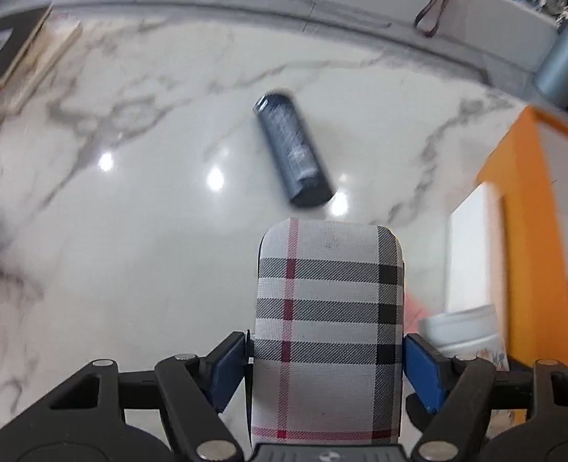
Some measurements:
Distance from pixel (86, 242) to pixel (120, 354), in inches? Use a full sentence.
Between pixel (120, 354) and pixel (86, 242), the distance is 4.0 in.
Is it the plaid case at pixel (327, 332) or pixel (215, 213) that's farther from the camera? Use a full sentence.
Of the plaid case at pixel (327, 332) and pixel (215, 213), the one with the larger depth is pixel (215, 213).
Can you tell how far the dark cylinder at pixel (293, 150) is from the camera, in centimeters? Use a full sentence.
From the viewpoint of this photo, the dark cylinder at pixel (293, 150) is 32.6 cm away.
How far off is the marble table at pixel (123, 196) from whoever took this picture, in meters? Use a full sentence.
The camera is separated from the marble table at pixel (123, 196) by 0.319 m.
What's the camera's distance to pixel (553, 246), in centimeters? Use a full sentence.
Looking through the camera, pixel (553, 246) is about 20.4 cm away.
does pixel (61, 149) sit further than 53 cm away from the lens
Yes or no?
no
